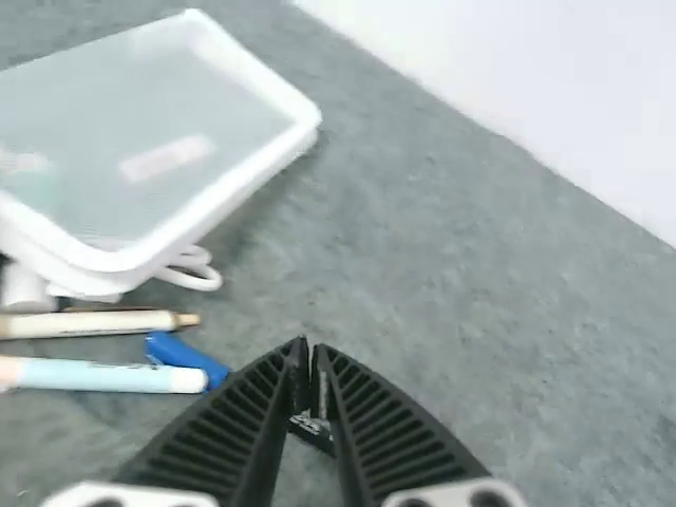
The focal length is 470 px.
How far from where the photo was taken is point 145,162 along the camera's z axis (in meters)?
0.27

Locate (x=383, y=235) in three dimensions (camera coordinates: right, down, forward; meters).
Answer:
(0.024, -0.012, 0.308)

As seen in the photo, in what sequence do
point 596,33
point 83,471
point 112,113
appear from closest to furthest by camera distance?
point 83,471
point 112,113
point 596,33

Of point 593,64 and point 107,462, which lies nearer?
point 107,462

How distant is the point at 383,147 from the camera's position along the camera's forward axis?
35.1cm

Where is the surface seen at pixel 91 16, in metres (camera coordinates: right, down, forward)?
(-0.166, -0.155, 0.310)

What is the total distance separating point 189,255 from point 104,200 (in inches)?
2.05

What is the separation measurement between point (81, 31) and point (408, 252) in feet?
0.82

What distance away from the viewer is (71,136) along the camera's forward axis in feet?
0.85

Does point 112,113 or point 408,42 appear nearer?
point 112,113

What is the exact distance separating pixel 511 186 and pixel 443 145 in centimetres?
6.6

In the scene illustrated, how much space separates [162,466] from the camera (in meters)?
0.08

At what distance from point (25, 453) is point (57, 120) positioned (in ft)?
0.57

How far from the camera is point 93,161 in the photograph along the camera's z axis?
0.26m

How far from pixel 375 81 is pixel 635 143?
0.23 m

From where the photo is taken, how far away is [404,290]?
29.1 cm

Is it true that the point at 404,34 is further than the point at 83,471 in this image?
Yes

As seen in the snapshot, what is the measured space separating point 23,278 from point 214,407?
0.17 m

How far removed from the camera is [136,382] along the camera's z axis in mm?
208

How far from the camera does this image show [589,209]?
0.42 meters

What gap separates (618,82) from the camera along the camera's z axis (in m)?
0.39

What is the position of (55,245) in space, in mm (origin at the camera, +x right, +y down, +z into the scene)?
(-127, -4, 208)

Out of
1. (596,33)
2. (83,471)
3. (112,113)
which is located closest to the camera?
(83,471)
